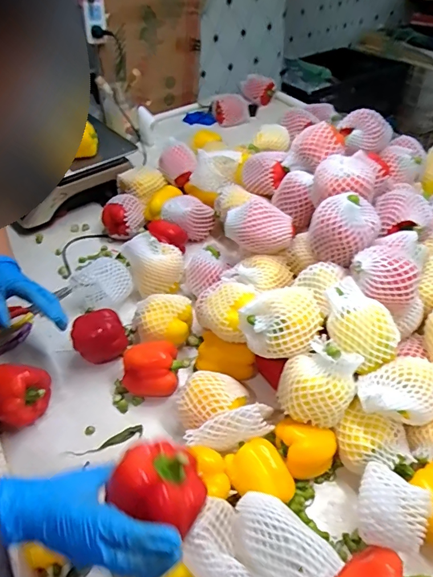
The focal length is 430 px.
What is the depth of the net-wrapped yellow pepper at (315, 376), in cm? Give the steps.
Edge pixels: (335, 343), (292, 419)
Actual span ≈ 11.6 cm
Span in pixels = sqrt((335 - 292)^2 + (419 - 343)^2) = 87 px
Depth = focal length * actual span / span in pixels = 430 * 11.6 / 87 = 57.3 cm
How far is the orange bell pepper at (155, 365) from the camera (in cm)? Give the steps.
Edge pixels: (122, 364), (188, 364)
Actual span ≈ 10.4 cm
Span in pixels = 188 - 122 = 66 px
Depth = focal length * actual span / span in pixels = 430 * 10.4 / 66 = 67.8 cm
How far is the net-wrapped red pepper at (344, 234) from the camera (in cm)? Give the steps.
Edge pixels: (314, 255), (369, 203)
Actual span ≈ 12.1 cm
Span in pixels = sqrt((369 - 314)^2 + (255 - 203)^2) = 76 px
Depth = focal length * actual span / span in pixels = 430 * 12.1 / 76 = 68.5 cm
